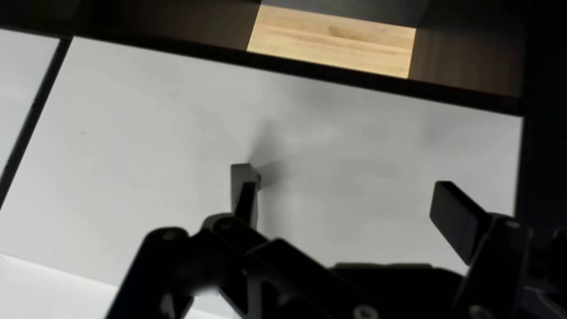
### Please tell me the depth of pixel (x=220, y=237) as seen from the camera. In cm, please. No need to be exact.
11 cm

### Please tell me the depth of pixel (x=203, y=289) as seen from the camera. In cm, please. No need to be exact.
12 cm

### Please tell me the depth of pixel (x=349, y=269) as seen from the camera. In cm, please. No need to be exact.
10 cm

